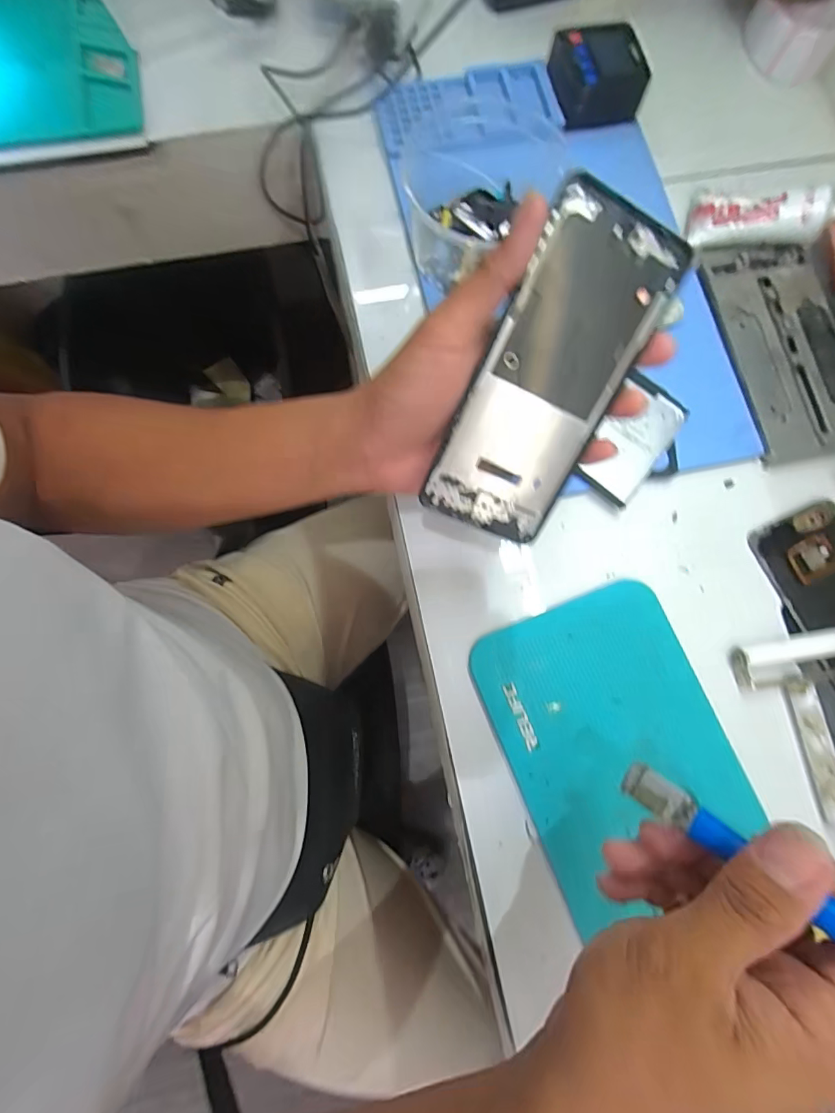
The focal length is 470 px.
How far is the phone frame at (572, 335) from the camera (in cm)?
23.6
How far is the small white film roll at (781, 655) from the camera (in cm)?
32.0
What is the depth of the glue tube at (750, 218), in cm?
36.6
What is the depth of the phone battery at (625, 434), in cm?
34.1
